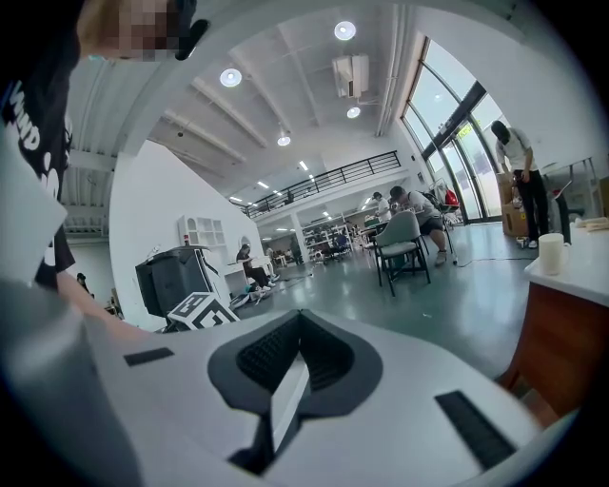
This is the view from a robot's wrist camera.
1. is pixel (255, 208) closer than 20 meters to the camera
Yes.
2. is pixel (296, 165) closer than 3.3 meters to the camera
No.
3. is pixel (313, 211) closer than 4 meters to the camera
No.
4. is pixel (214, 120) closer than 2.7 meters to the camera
No.
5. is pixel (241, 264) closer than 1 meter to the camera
No.
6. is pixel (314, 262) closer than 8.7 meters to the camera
Yes.
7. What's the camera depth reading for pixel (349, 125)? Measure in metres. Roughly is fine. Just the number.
5.4
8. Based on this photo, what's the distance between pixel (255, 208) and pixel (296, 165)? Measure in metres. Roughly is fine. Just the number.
3.0
